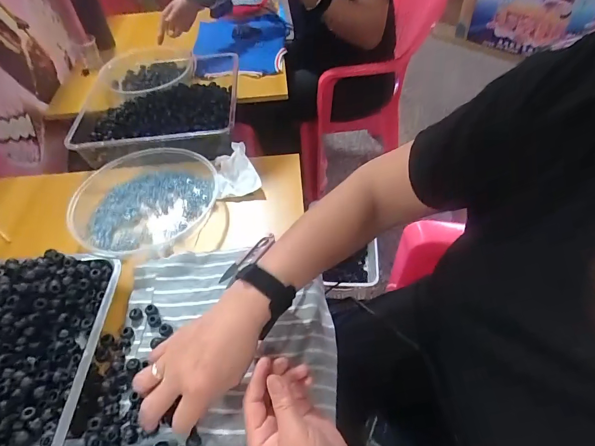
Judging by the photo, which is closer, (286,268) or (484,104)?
(484,104)

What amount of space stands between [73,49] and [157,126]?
1.750 feet

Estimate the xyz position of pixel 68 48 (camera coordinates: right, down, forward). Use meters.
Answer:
(-0.618, -0.472, 1.009)

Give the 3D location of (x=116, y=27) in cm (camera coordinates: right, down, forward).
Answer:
(-55.7, -60.2, 114.6)

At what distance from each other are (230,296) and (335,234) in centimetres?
13.2

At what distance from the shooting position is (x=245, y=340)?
0.367m

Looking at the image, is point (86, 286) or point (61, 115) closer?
point (86, 286)

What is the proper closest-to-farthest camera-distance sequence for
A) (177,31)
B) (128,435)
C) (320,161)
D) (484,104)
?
(484,104) → (128,435) → (177,31) → (320,161)

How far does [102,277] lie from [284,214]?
0.366 meters

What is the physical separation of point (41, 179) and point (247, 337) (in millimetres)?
555

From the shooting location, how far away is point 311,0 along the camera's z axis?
0.815 m

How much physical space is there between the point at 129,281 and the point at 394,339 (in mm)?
370

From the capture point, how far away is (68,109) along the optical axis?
3.113 feet

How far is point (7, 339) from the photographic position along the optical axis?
17.03 inches

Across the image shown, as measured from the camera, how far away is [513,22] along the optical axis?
179.2cm

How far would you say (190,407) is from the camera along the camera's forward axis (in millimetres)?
346

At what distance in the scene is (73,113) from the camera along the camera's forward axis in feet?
3.104

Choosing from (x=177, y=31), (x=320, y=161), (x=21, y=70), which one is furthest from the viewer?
(x=320, y=161)

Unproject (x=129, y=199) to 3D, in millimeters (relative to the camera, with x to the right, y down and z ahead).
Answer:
(-280, -38, 620)

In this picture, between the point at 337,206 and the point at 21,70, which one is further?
the point at 21,70

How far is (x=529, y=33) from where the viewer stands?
5.835 ft

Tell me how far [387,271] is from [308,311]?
0.675 metres

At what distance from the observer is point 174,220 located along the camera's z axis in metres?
0.588
